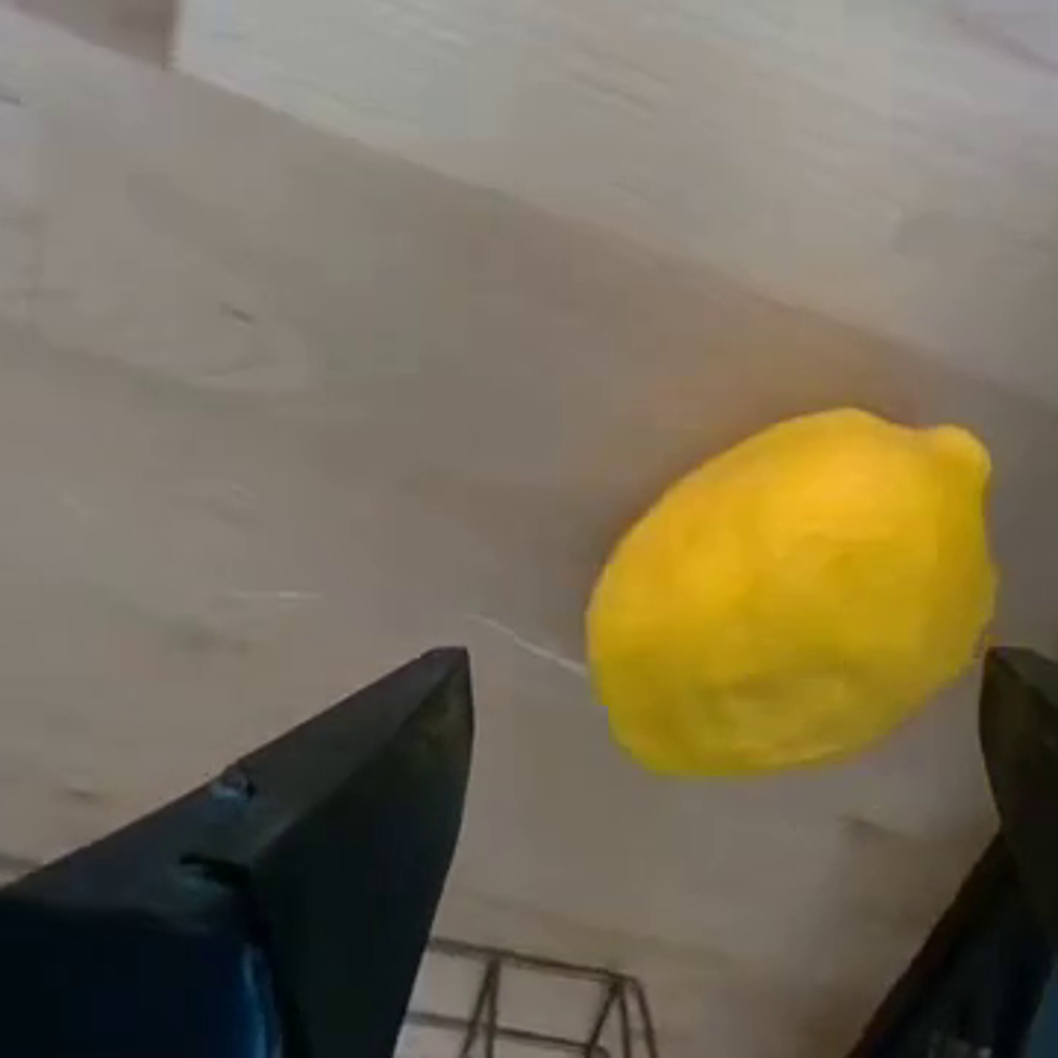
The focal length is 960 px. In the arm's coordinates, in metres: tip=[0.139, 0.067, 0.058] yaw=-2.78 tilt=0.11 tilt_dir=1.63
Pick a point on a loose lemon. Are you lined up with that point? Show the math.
Loose lemon: pixel (800, 598)
Where the gripper would land: (738, 592)
Offset right in the image ≈ 0.008 m
Offset up in the image ≈ 0.000 m
Image right, in the arm's axes = (cos(yaw), sin(yaw)) = (cos(-2.78), sin(-2.78)) = (-0.935, -0.354)
Image up, in the arm's axes = (-sin(yaw), cos(yaw)) = (0.354, -0.935)
Move = offset right * image right + offset up * image up = 0.008 * (-0.935, -0.354) + 0.000 * (0.354, -0.935) = (-0.007, -0.003) m
Goal = tip + move = (0.139, 0.067) + (-0.007, -0.003) = (0.132, 0.064) m
Distance to move = sqrt((-0.007)^2 + (-0.003)^2) = 0.008 m
Lined up (within 0.02 m)? 0.008 < 0.02, so yes
